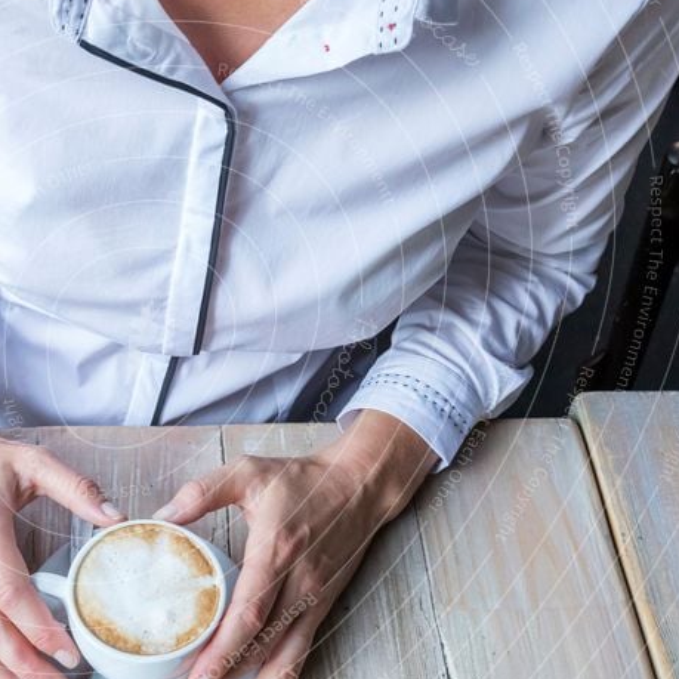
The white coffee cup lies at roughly 35 inches from the camera.
